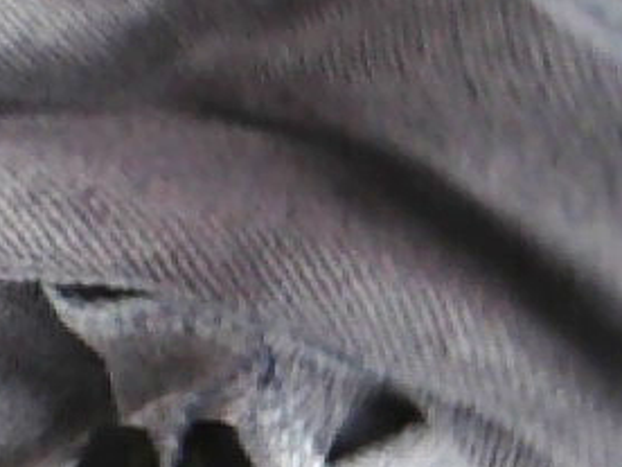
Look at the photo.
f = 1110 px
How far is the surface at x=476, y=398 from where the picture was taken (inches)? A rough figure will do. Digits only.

5

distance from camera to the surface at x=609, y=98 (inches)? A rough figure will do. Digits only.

5

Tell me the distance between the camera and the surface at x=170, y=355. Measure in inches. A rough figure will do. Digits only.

6

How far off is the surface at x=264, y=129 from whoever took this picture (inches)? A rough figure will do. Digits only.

6

